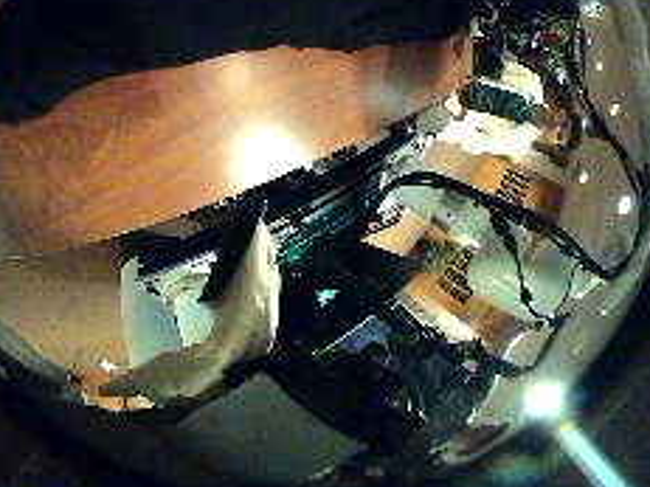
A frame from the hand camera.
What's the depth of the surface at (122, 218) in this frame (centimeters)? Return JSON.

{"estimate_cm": 13.8}

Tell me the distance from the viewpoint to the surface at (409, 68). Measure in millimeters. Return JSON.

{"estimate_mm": 203}

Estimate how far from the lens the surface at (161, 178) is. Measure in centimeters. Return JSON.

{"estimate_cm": 13.3}

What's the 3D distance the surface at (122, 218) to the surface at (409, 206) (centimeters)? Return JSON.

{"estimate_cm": 46.8}

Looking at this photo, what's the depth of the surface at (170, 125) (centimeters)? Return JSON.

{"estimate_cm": 10.6}

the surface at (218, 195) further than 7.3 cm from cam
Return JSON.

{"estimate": true}

